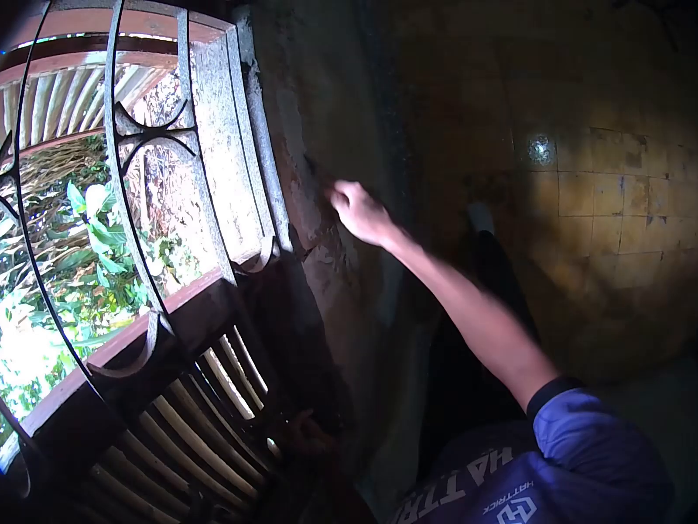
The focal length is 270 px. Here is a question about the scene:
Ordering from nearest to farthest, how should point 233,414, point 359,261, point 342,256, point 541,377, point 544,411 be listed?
point 544,411, point 541,377, point 233,414, point 342,256, point 359,261

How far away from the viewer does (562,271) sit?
0.995m

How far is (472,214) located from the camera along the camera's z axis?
3.327ft

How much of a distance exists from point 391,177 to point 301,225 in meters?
0.789

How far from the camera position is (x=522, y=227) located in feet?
3.221

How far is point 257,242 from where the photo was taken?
38.2cm

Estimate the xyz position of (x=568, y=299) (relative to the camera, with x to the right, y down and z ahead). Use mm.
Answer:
(1132, 191, 1030)

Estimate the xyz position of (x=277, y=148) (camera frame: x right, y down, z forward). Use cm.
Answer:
(-10.3, -16.2, 35.2)

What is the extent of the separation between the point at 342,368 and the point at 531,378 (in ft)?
1.180

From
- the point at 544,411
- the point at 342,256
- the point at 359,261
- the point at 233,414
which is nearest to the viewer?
the point at 544,411

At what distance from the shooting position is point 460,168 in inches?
38.31

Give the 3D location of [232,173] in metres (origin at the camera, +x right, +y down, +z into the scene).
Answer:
(-0.171, -0.129, 0.352)

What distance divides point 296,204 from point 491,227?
35.87 inches

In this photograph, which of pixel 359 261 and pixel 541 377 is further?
pixel 359 261

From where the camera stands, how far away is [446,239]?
107.9cm

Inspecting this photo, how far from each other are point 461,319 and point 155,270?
216.5cm

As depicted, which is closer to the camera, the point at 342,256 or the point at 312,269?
the point at 312,269

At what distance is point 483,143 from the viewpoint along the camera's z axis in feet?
2.921

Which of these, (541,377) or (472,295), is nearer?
(541,377)

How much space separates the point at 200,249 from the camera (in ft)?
5.826

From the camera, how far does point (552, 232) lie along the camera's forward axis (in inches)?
37.17

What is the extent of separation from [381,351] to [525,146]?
0.964 meters

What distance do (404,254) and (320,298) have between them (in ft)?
0.601
